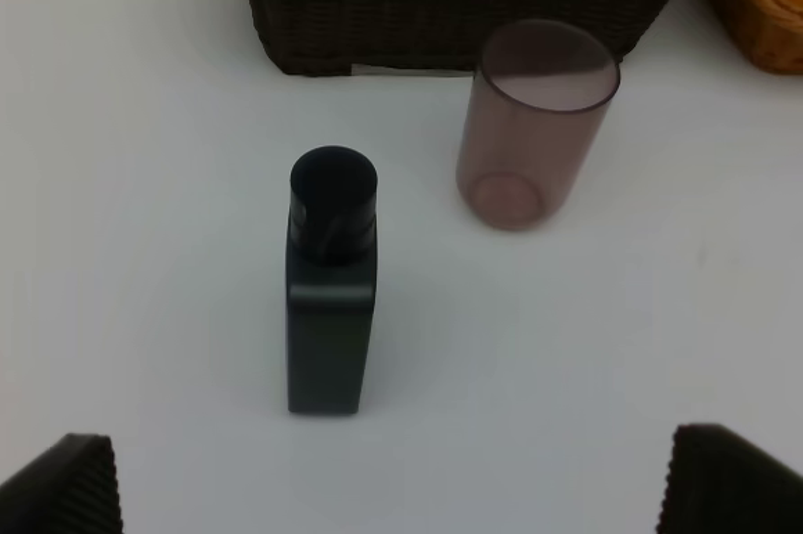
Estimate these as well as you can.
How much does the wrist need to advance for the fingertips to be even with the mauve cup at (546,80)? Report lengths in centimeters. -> The mauve cup at (546,80): 31.9 cm.
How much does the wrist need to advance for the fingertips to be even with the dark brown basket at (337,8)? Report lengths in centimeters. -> The dark brown basket at (337,8): 39.2 cm.
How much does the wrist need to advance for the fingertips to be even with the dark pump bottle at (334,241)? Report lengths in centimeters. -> The dark pump bottle at (334,241): 16.3 cm.
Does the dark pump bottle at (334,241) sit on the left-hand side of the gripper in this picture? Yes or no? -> yes
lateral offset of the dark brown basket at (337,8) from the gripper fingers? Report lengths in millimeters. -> 18 mm to the left, more or less.
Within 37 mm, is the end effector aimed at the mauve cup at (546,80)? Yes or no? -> no
